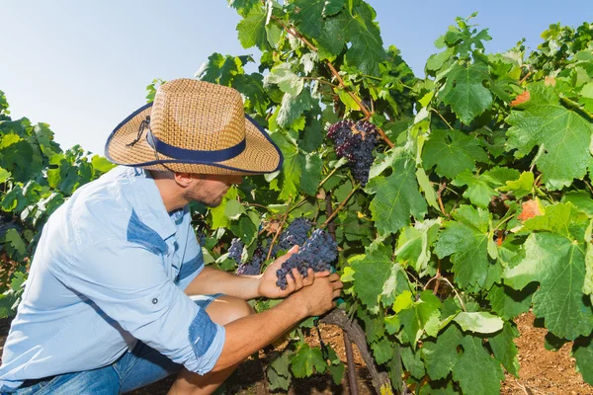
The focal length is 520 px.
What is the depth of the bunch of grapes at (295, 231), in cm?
249.6
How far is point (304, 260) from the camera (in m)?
2.219
